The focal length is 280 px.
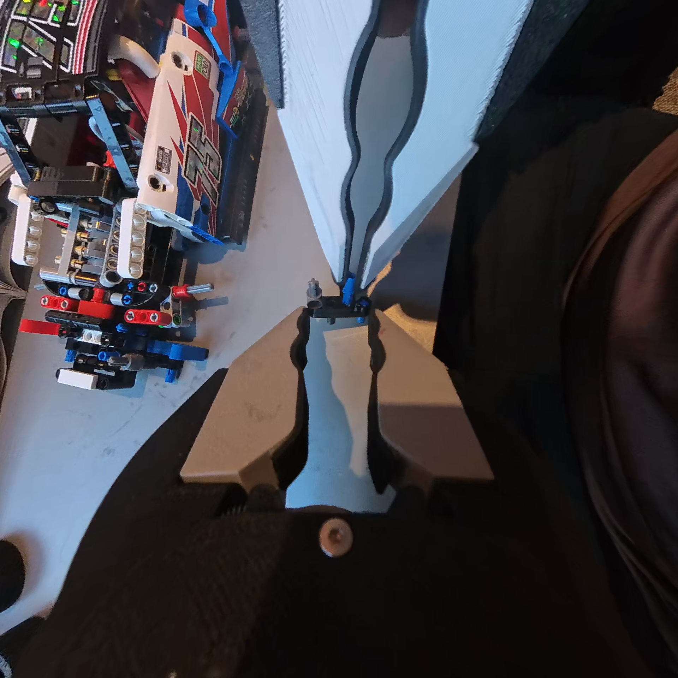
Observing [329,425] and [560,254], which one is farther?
[560,254]

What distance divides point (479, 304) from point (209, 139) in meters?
0.21

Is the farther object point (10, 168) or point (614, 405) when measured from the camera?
point (10, 168)

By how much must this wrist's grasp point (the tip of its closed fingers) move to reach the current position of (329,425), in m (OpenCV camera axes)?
(-0.005, 0.062, 0.002)

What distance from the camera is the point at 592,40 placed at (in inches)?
20.26

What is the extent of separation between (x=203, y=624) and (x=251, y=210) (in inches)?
7.35

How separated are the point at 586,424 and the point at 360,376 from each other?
151mm

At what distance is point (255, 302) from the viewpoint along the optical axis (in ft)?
0.56

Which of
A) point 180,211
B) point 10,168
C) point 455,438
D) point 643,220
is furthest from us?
point 10,168

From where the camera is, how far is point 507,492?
0.198 ft

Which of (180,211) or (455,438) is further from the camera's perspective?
(180,211)

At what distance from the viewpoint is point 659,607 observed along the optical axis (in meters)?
0.18

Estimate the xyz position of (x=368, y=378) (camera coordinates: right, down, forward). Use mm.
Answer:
(16, 21, 152)

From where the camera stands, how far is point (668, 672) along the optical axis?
184 millimetres

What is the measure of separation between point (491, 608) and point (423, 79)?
0.12 meters

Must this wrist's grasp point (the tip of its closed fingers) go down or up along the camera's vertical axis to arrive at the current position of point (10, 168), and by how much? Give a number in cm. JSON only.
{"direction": "up", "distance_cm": 10.1}

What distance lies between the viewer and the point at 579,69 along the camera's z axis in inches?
22.51

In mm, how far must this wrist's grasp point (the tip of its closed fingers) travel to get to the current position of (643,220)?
186

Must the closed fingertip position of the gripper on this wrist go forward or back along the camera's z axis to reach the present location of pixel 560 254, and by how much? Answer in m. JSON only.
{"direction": "forward", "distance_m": 0.060}

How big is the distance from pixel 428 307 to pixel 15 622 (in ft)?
1.06

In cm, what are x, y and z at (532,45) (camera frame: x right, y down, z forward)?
(4.8, -7.3, 7.1)

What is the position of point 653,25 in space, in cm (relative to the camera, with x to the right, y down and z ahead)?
(54.2, -54.0, 49.0)

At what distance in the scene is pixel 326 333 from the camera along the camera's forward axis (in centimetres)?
16.0

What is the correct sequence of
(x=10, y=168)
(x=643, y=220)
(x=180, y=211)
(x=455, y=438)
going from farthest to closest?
(x=10, y=168)
(x=643, y=220)
(x=180, y=211)
(x=455, y=438)

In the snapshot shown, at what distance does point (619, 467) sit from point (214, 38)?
0.32 m

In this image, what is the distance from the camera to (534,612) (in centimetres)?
4.2

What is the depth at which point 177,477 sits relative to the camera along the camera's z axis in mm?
63
